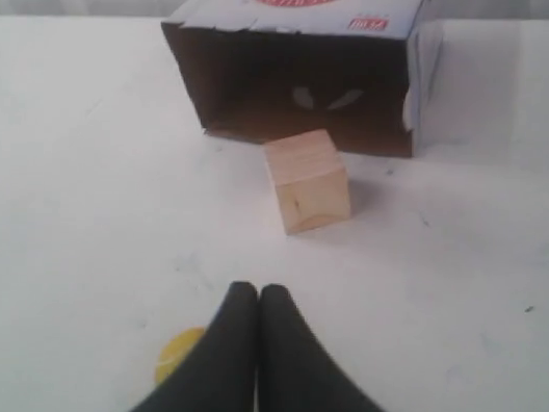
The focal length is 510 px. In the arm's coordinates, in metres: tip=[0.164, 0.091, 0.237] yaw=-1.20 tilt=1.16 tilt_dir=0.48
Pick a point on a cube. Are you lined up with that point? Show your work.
Cube: at (308, 180)
Going straight down, the gripper lands: below the picture
Offset right in the picture ~ -0.002 m
Offset up in the picture ~ 0.232 m
Picture right, in the arm's axes = (cos(yaw), sin(yaw)) = (cos(-1.20), sin(-1.20)) = (0.362, -0.932)
Picture up, in the arm's axes = (-sin(yaw), cos(yaw)) = (0.932, 0.362)
Move = offset right * picture right + offset up * picture up = -0.002 * (0.362, -0.932) + 0.232 * (0.932, 0.362) = (0.216, 0.086) m
Goal = tip + move = (0.164, 0.091) + (0.216, 0.086) = (0.380, 0.177) m
Length of the move = sqrt(0.216**2 + 0.086**2) = 0.232 m
Lined up (within 0.02 m)? 0.232 >= 0.02, so no
